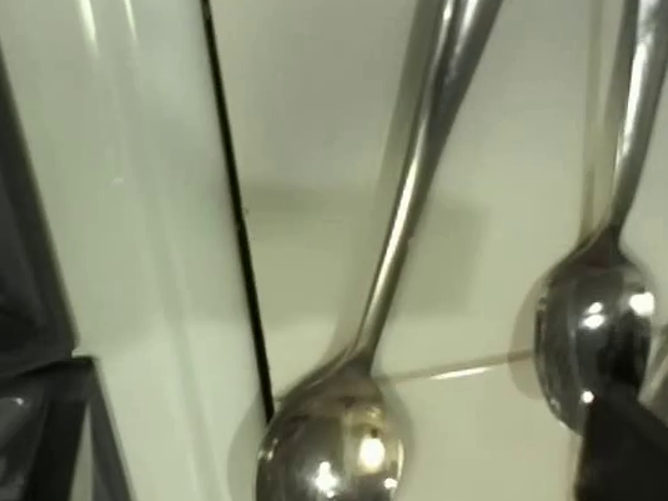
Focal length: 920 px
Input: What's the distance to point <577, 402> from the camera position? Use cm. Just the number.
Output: 23.7
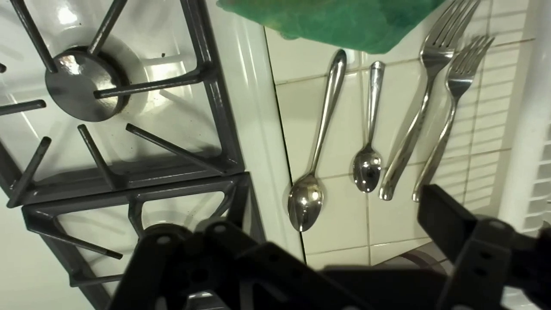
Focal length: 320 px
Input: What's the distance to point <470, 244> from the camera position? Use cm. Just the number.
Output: 9.7
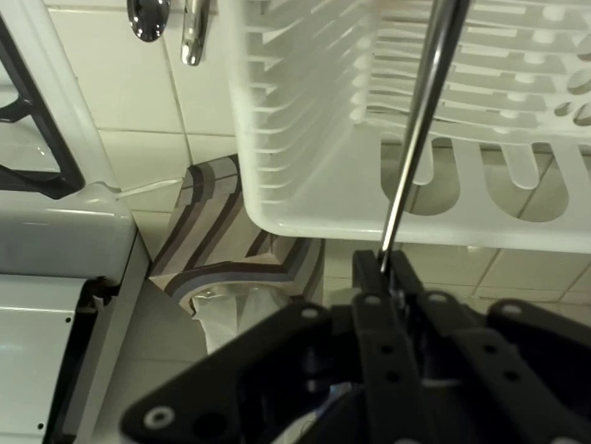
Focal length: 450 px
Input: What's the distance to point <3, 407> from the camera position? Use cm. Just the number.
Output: 40.5
